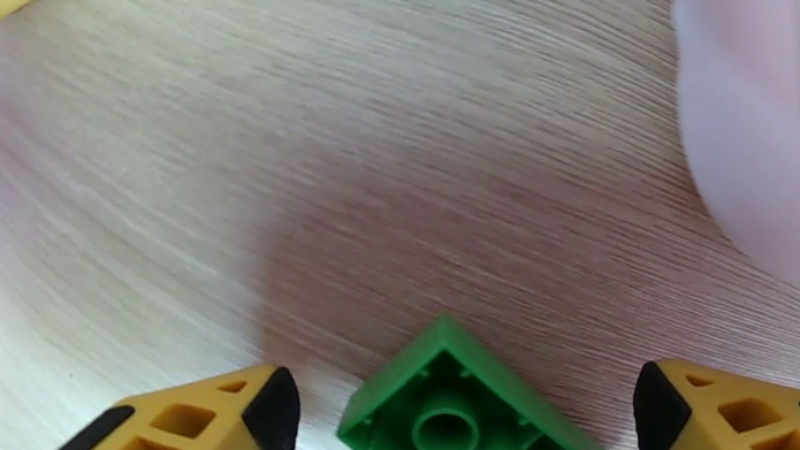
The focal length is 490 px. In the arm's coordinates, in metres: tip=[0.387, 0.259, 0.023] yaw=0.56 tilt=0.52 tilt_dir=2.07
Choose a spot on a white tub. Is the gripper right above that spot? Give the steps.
White tub: at (754, 78)
Spot straight below the gripper: (469, 395)
Gap right in the picture ~ 0.040 m
Gap up in the picture ~ 0.058 m
Picture right, in the arm's axes = (cos(yaw), sin(yaw)) = (cos(0.56), sin(0.56)) = (0.847, 0.531)
Picture up, in the arm's axes = (-sin(yaw), cos(yaw)) = (-0.531, 0.847)
Move = gap right * picture right + gap up * picture up = 0.040 * (0.847, 0.531) + 0.058 * (-0.531, 0.847) = (0.003, 0.070) m
Goal = tip + move = (0.387, 0.259) + (0.003, 0.070) = (0.390, 0.329) m
Length of the move = sqrt(0.003**2 + 0.070**2) = 0.070 m
Lined up (within 0.02 m)? 0.070 >= 0.02, so no
